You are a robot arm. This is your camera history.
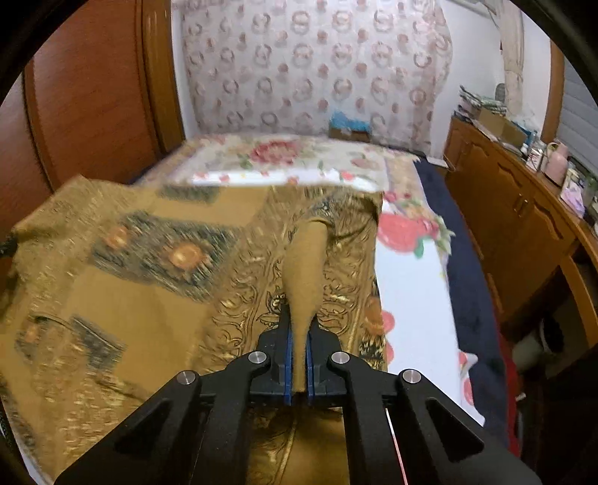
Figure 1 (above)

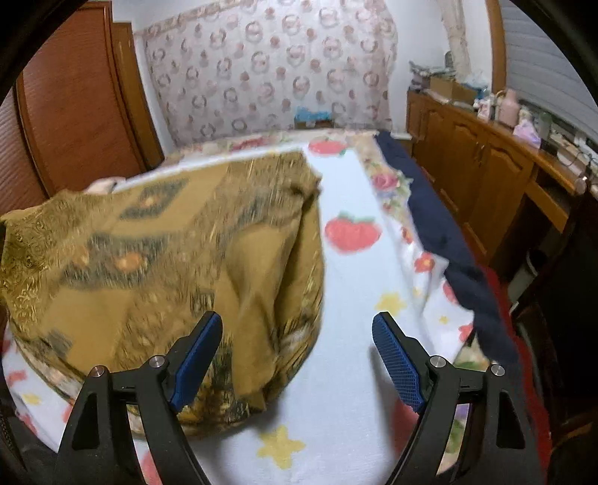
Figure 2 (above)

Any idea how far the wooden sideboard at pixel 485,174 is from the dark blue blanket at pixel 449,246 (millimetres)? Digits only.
741
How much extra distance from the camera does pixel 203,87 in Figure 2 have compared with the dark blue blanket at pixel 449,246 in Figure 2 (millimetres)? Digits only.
1014
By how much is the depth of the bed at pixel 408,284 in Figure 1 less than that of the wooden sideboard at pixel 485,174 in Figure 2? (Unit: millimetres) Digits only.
620
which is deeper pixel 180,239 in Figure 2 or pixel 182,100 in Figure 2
pixel 182,100 in Figure 2
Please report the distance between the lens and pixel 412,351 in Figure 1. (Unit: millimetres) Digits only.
154
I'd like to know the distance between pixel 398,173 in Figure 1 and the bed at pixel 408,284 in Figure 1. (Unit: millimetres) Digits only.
874
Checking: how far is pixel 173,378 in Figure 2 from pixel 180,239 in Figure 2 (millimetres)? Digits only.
167
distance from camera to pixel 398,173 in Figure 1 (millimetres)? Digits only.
913
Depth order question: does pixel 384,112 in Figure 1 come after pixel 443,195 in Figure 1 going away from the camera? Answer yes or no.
Yes.
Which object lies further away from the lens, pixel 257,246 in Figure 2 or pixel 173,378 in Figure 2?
pixel 257,246 in Figure 2
